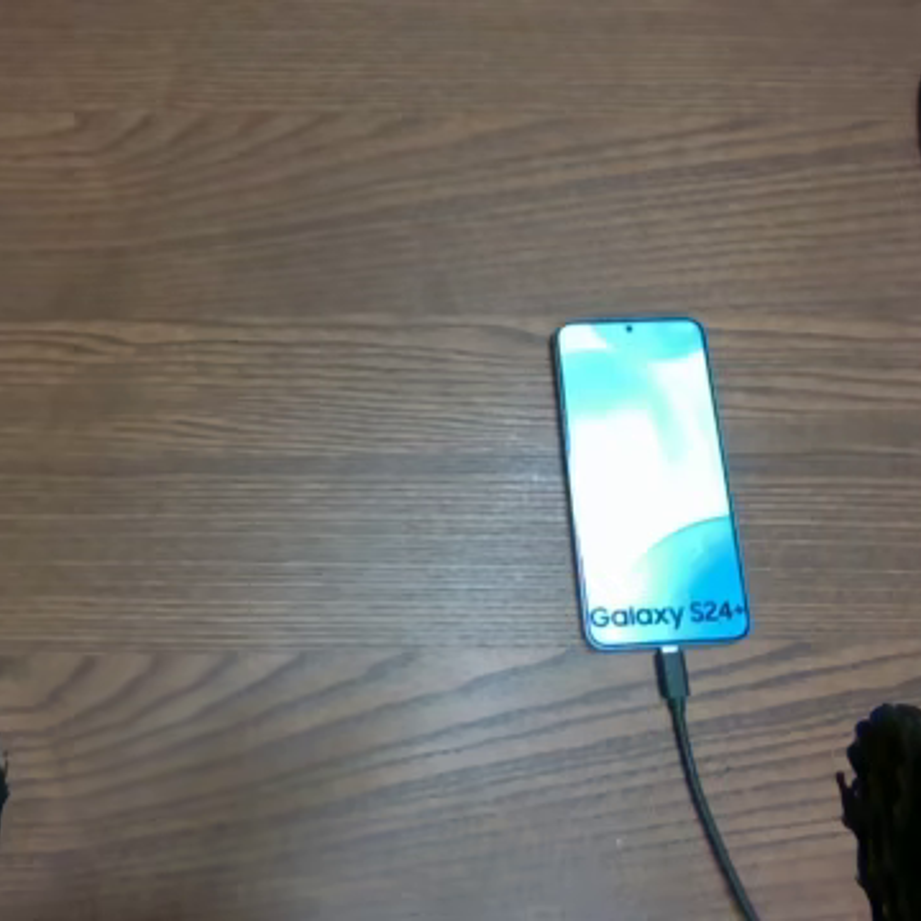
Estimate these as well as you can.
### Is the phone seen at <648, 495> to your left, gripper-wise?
no

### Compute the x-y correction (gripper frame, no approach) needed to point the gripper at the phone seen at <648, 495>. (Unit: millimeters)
right by 114 millimeters and down by 113 millimeters

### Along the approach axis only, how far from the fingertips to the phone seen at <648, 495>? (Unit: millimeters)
272 millimeters

